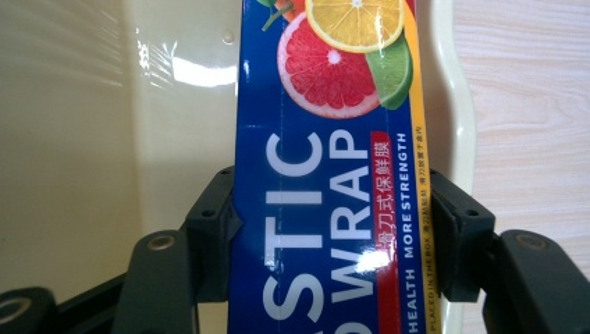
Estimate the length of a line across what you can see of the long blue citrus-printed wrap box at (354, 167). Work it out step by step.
True size ~ 5.3 cm
Opposite edges: (235, 167), (427, 167)
Size in the image = 427 - 235 = 192 px
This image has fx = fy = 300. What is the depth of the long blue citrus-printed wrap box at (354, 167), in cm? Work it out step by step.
Distance from the camera = focal length * true size / size in the image = 300 * 5.3 / 192 = 8.3 cm
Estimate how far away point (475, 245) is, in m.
0.072
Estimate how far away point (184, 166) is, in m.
0.231
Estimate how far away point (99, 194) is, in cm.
16.8
